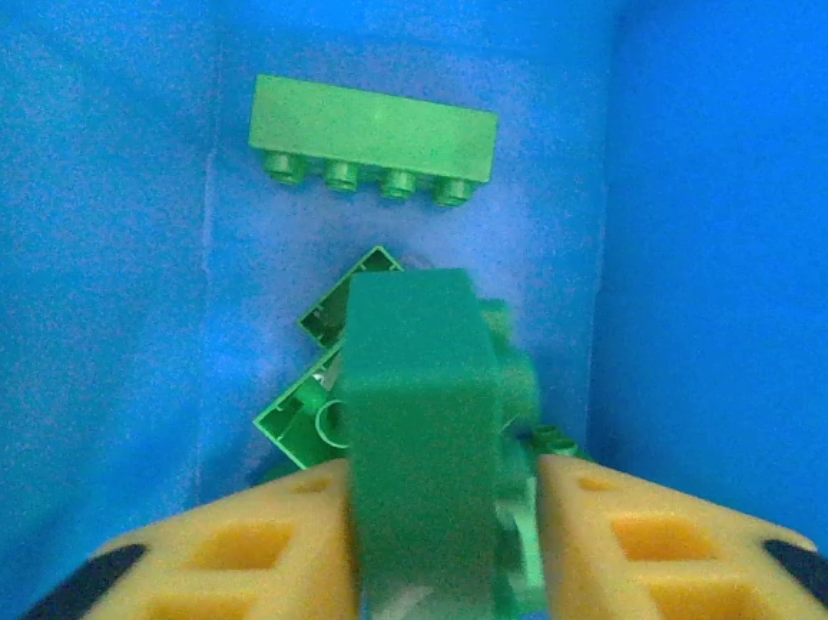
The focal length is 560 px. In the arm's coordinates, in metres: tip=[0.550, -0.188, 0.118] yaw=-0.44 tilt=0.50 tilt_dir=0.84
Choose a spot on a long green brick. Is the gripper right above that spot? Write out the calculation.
Long green brick: pixel (371, 141)
Going straight down, the gripper lands at: (450, 488)
Offset right in the picture ≈ -0.012 m
Offset up in the picture ≈ 0.072 m
Picture right, in the arm's axes = (cos(yaw), sin(yaw)) = (cos(-0.44), sin(-0.44)) = (0.905, -0.426)
Picture up, in the arm's axes = (-sin(yaw), cos(yaw)) = (0.426, 0.905)
Move = offset right * picture right + offset up * picture up = -0.012 * (0.905, -0.426) + 0.072 * (0.426, 0.905) = (0.020, 0.070) m
Goal = tip + move = (0.550, -0.188) + (0.020, 0.070) = (0.570, -0.118) m
Length of the move = sqrt(0.020^2 + 0.070^2) = 0.073 m
Lined up (within 0.02 m)? 0.073 >= 0.02, so no
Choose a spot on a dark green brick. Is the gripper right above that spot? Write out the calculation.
Dark green brick: pixel (414, 420)
Going straight down, the gripper lands at: (450, 488)
Offset right in the picture ≈ -0.008 m
Offset up in the picture ≈ 0.017 m
Picture right, in the arm's axes = (cos(yaw), sin(yaw)) = (cos(-0.44), sin(-0.44)) = (0.905, -0.426)
Picture up, in the arm's axes = (-sin(yaw), cos(yaw)) = (0.426, 0.905)
Move = offset right * picture right + offset up * picture up = -0.008 * (0.905, -0.426) + 0.017 * (0.426, 0.905) = (0.000, 0.019) m
Goal = tip + move = (0.550, -0.188) + (0.000, 0.019) = (0.550, -0.169) m
Length of the move = sqrt(0.000^2 + 0.019^2) = 0.019 m
Lined up (within 0.02 m)? 0.019 < 0.02, so yes
